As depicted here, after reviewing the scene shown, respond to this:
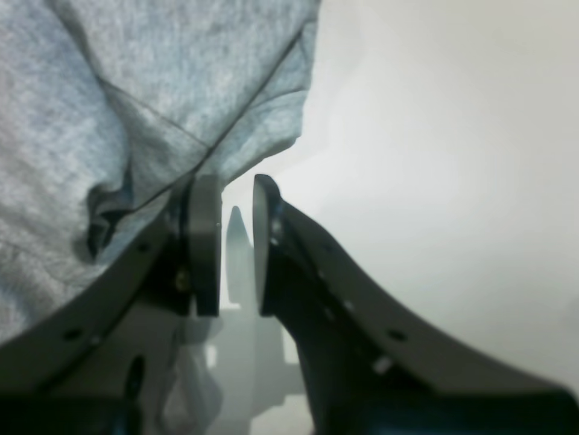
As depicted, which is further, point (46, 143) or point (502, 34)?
point (502, 34)

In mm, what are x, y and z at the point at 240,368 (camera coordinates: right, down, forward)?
(-24, 75, 162)

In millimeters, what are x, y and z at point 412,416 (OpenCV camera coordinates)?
(15, 24, 41)

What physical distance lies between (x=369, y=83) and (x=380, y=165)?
3.9 centimetres

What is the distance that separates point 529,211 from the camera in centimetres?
18.5

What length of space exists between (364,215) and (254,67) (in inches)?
3.39

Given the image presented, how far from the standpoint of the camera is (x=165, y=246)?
7.9cm

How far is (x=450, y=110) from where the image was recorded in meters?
0.171

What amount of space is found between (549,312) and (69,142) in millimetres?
244

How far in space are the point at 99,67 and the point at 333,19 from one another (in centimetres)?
10.5

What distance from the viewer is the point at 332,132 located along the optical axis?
0.160 m

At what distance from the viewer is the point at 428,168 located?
171 mm

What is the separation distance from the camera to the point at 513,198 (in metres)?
0.182

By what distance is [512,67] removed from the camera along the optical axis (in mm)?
175

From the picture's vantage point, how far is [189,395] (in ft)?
0.518

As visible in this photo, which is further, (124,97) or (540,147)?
(540,147)

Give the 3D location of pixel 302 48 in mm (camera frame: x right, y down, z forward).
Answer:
(5, -69, 135)

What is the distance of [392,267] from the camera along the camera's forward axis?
0.568 ft

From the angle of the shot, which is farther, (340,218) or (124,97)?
(340,218)

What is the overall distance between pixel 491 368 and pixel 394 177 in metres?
0.125
